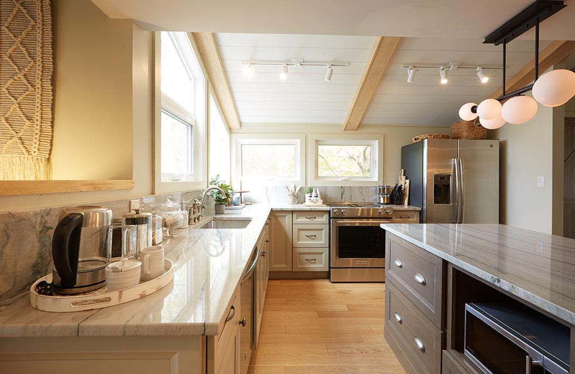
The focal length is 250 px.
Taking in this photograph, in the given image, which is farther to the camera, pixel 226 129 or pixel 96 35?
pixel 226 129

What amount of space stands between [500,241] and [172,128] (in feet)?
7.73

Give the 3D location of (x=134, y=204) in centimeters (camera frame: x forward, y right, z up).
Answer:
(133, -82, -9)

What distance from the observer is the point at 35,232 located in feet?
2.66

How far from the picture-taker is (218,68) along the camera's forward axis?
8.25 feet

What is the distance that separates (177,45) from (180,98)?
0.41m

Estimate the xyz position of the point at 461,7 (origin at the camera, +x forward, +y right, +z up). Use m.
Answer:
(1.28, 0.89, 0.92)

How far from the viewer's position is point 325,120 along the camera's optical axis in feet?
11.6

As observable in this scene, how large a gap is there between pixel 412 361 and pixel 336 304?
1048 millimetres

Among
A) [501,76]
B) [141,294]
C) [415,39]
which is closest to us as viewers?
[141,294]

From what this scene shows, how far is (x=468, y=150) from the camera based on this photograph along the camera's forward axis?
305 centimetres

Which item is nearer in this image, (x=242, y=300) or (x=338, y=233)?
(x=242, y=300)

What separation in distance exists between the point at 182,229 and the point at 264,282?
881mm

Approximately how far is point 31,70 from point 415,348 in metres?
2.44

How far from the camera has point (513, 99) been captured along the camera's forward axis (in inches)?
56.2

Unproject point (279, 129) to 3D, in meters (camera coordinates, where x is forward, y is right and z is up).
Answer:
(3.64, -0.11, 0.84)

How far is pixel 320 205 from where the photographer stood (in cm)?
333

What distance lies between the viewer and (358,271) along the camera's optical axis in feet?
9.94

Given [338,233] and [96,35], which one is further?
[338,233]

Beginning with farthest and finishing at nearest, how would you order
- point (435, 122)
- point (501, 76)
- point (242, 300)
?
point (435, 122) > point (501, 76) > point (242, 300)

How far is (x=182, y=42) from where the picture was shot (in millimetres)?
2064

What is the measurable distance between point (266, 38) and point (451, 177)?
8.55 feet

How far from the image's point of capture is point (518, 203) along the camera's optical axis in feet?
9.68
